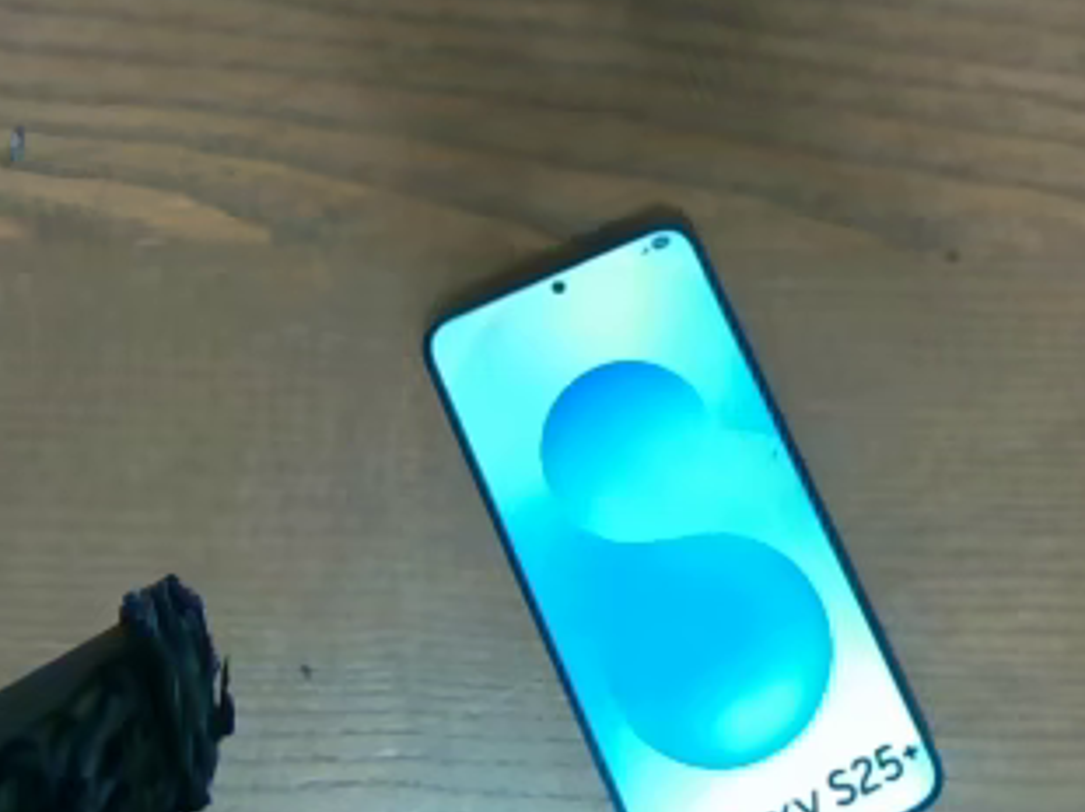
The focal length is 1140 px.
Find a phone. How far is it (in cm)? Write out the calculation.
Location: (740, 694)
Endpoints: (539, 628), (816, 501)
Apparent span = √((816 − 539)² + (628 − 501)²) = 305 px
Physical span ≈ 7.4 cm
Depth = focal length × physical span ÷ apparent span = 1140 × 7.4 ÷ 305 = 27.7 cm
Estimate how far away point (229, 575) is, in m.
0.275
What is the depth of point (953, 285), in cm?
30.8
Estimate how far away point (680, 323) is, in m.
0.289
